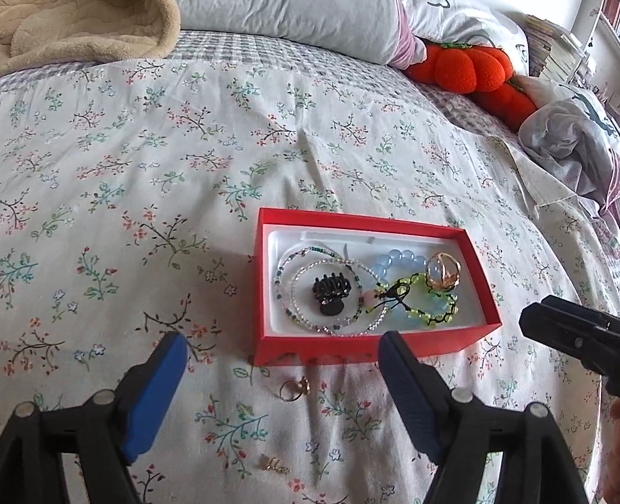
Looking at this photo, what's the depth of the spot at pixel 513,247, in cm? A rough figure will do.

Approx. 35 cm

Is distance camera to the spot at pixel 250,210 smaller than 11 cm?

No

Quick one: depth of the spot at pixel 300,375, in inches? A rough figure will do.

Approx. 8 in

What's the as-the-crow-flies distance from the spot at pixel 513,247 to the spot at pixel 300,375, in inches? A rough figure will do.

Approx. 14 in

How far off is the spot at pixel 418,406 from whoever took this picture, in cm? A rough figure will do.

Approx. 8 cm

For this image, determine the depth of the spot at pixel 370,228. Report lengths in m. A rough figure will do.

Approx. 0.22 m

